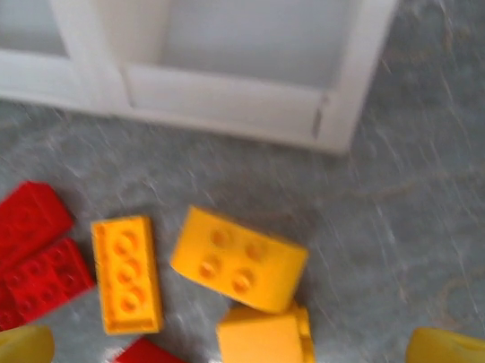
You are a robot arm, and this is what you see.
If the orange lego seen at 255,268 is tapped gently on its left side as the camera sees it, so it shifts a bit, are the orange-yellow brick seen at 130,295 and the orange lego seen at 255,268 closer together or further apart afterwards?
further apart
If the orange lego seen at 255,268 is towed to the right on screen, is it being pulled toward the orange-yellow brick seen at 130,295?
no
